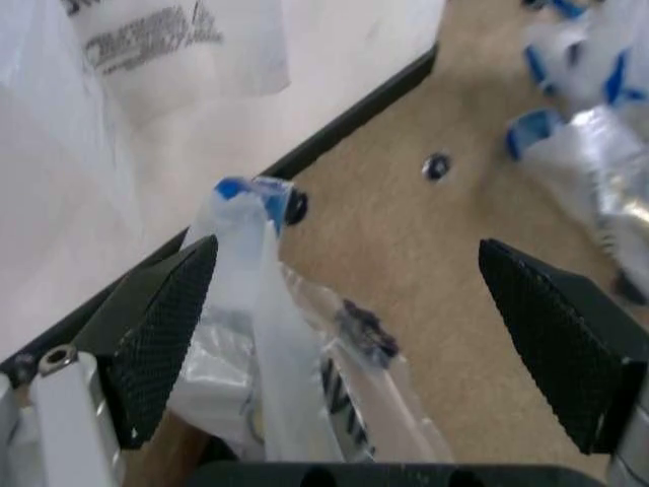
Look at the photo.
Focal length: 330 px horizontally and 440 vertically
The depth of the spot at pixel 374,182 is 610 millimeters.
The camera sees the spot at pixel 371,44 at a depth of 531 millimeters.
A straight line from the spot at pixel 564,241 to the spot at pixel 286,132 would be 501 millimeters long.
